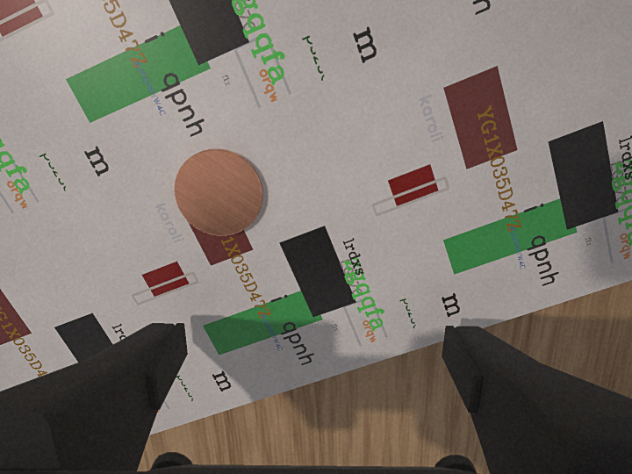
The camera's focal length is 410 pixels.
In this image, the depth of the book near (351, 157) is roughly 99 millimetres.
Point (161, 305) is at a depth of 113 millimetres.
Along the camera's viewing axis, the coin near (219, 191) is 100 millimetres out.
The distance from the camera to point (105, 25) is 90 millimetres.
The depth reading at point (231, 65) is 93 millimetres.
